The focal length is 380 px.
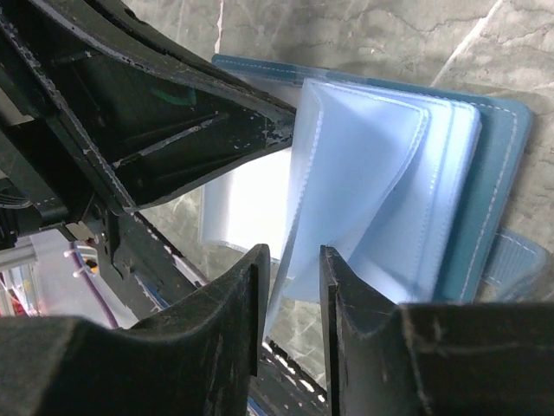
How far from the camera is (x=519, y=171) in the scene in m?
0.12

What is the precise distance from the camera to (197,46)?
223 millimetres

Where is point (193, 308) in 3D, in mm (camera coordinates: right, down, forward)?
(-18, 22, 84)

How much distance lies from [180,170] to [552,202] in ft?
0.46

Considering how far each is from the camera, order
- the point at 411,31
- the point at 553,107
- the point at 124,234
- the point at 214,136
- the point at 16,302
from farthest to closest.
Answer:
1. the point at 16,302
2. the point at 124,234
3. the point at 214,136
4. the point at 411,31
5. the point at 553,107

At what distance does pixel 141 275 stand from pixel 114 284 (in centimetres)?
7.8

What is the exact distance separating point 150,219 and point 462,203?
10.58 inches

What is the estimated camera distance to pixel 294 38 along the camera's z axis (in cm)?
17.0

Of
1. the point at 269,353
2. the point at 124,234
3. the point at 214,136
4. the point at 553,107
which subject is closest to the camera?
the point at 553,107

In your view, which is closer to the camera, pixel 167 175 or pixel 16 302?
pixel 167 175

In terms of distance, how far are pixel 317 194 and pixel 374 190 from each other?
23 millimetres

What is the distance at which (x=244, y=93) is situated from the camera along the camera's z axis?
0.495 feet

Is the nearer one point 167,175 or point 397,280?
point 397,280

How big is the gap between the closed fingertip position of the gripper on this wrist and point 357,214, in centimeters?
3.0

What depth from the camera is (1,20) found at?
113mm

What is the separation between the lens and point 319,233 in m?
0.16

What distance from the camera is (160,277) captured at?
34.2 centimetres

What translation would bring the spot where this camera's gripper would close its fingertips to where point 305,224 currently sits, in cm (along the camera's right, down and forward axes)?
(0.5, -1.1, 1.0)

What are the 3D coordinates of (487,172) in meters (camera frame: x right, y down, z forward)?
(0.069, -0.012, 0.118)

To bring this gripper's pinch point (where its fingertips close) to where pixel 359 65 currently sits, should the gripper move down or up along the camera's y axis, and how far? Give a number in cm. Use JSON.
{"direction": "up", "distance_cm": 7.5}

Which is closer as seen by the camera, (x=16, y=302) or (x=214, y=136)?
(x=214, y=136)

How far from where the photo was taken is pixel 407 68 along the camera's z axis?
134mm

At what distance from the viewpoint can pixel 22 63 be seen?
121mm

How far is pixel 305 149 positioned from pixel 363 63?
4.1 centimetres

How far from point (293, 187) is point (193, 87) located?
0.06 meters

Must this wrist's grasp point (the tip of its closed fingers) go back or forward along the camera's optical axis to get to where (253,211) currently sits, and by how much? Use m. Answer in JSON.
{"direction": "forward", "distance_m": 0.066}

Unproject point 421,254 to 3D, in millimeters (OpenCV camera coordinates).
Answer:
(54, 17, 136)
